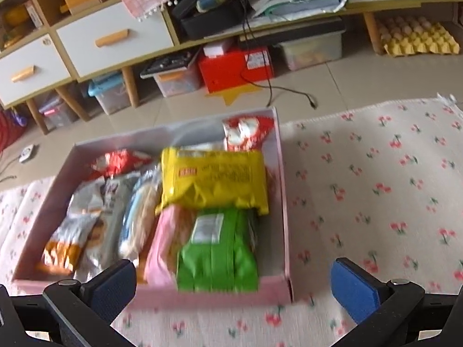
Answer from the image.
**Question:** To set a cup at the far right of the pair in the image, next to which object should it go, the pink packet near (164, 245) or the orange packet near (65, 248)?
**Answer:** The pink packet.

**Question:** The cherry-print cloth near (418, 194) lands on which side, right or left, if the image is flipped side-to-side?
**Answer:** Left.

